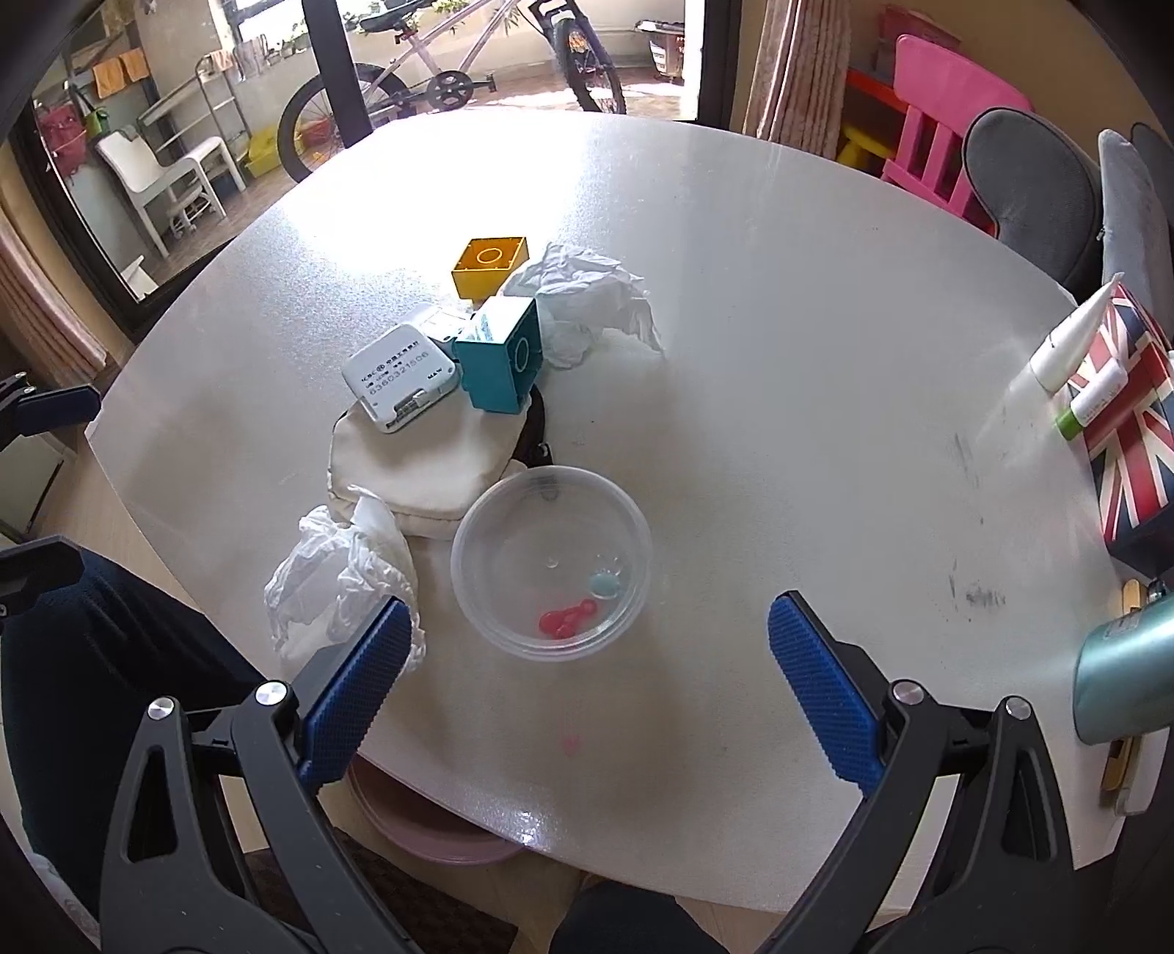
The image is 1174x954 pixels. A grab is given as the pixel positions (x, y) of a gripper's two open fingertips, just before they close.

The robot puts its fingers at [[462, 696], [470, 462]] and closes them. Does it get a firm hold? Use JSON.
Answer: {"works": false, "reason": "slips"}

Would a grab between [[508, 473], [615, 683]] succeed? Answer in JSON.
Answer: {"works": true}

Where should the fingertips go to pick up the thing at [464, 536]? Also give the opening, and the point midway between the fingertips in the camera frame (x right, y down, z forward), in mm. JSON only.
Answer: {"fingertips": [[552, 456], [555, 699]], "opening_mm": 86, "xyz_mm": [-12, 31, 147]}

